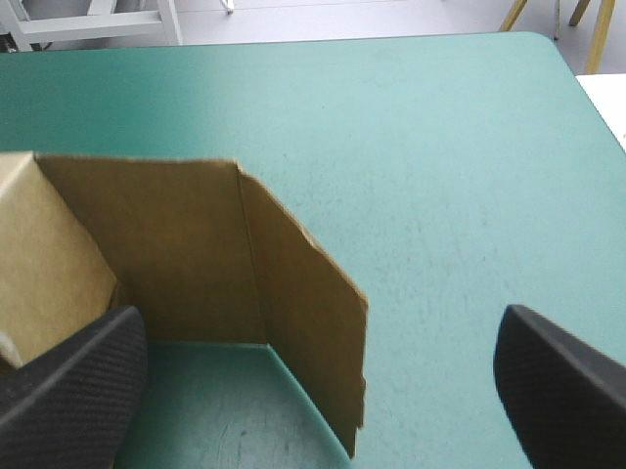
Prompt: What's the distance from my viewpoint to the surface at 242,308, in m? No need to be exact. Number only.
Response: 0.34

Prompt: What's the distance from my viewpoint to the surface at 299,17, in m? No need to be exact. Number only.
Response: 1.94

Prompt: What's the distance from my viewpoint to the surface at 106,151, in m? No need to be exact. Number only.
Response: 0.50

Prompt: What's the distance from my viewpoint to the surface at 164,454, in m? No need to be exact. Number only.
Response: 0.32

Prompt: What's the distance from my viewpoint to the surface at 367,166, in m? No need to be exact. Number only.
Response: 0.49

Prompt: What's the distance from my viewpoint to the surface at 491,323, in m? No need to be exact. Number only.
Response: 0.38

